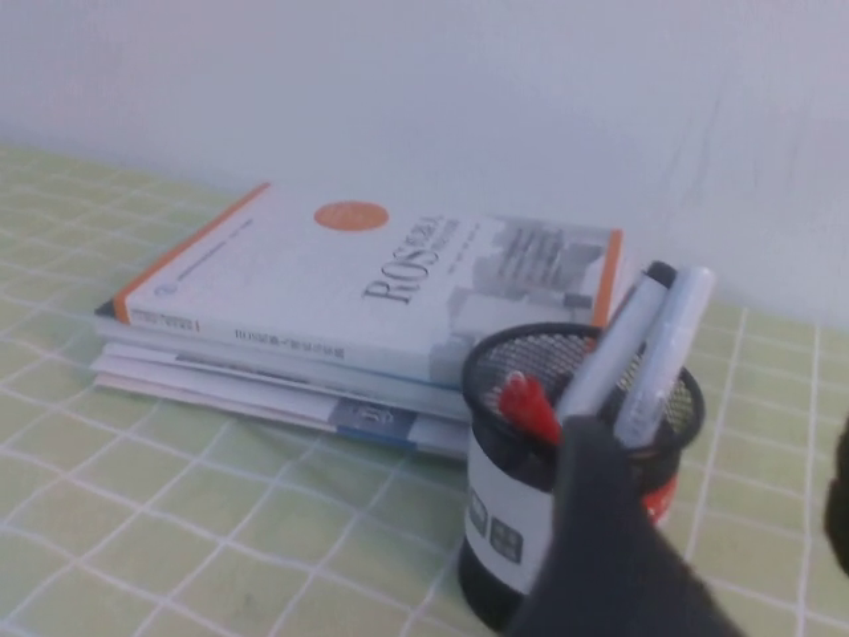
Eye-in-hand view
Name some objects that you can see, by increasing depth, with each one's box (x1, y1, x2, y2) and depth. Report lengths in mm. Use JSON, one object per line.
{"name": "red pen", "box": [499, 373, 561, 445], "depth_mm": 258}
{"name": "black mesh pen holder", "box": [459, 324, 704, 630], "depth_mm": 286}
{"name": "white marker pen", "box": [614, 267, 716, 449], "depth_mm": 301}
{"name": "white marker pen", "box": [556, 261, 677, 425], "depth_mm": 317}
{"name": "white book", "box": [93, 354, 470, 459], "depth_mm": 415}
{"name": "white book", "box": [94, 317, 470, 421], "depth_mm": 448}
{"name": "white book", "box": [107, 184, 633, 390], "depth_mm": 454}

